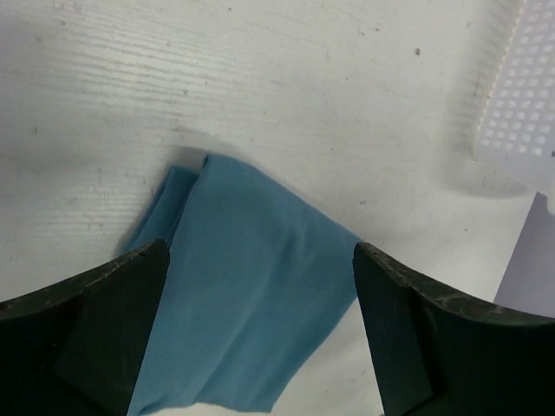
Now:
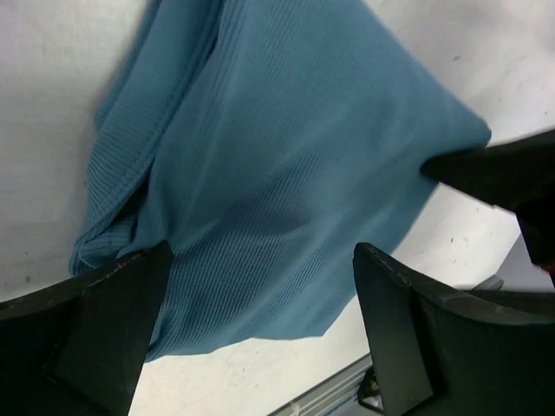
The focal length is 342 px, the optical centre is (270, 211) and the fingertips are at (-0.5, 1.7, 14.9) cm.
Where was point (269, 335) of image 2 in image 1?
[221, 403]
